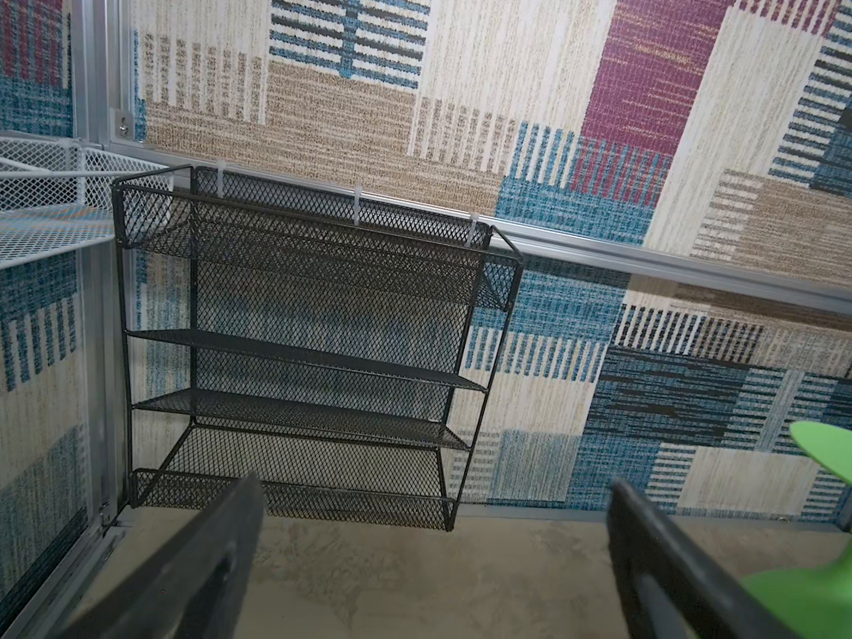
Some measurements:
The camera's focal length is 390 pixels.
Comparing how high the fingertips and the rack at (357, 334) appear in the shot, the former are lower.
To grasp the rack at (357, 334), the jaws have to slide left.
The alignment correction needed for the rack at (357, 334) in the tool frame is 4.1in left and 7.6in down.
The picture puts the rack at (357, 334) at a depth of 19.7in.
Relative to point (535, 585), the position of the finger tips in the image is higher.
